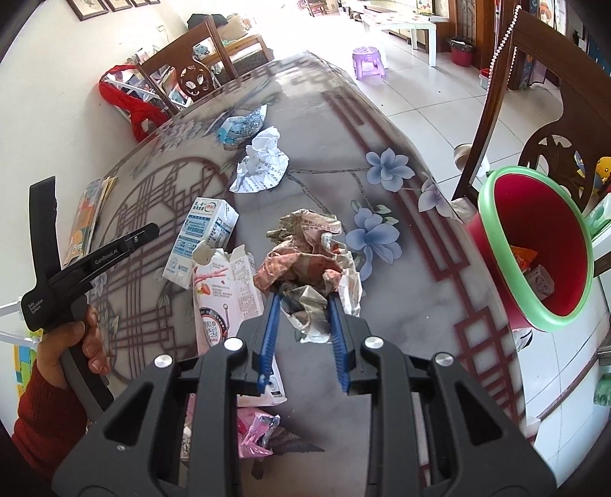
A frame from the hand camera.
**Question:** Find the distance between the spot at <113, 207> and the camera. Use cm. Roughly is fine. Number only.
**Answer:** 46

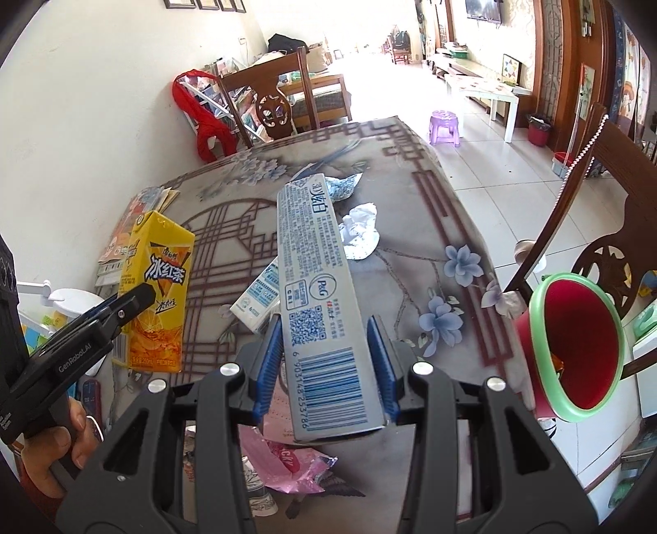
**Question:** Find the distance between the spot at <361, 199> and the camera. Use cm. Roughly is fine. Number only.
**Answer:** 42

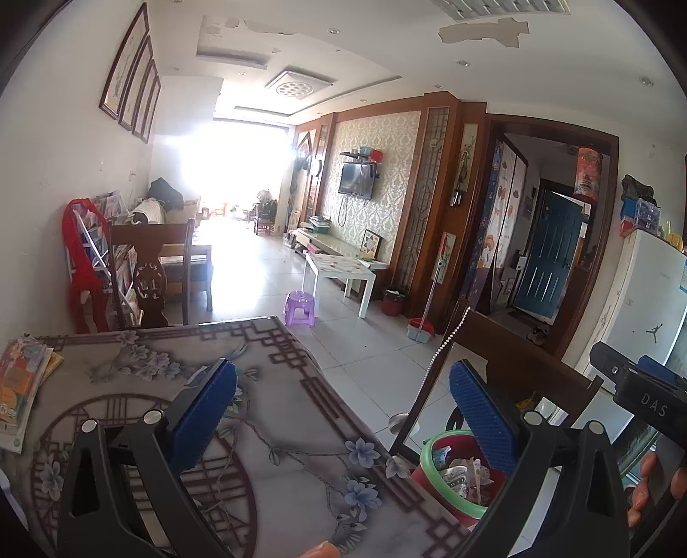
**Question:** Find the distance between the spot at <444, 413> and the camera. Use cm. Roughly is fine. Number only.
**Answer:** 148

